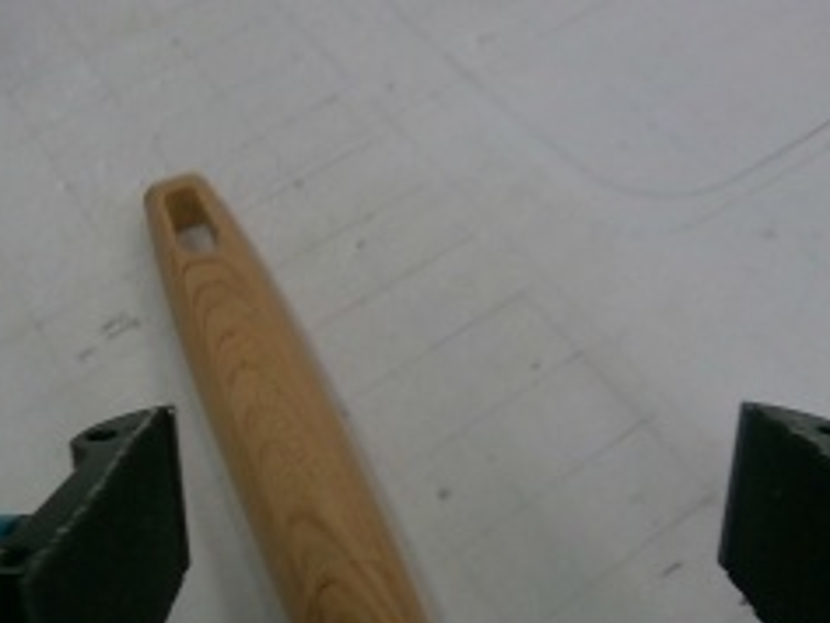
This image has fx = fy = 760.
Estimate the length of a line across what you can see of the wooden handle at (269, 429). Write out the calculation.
Actual size ≈ 2.2 cm
Edge pixels: (220, 450), (330, 404)
Apparent size = √((330 − 220)² + (450 − 404)²) = 119 px
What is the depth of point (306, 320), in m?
0.172
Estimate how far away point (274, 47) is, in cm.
21.2
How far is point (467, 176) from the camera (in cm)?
18.7
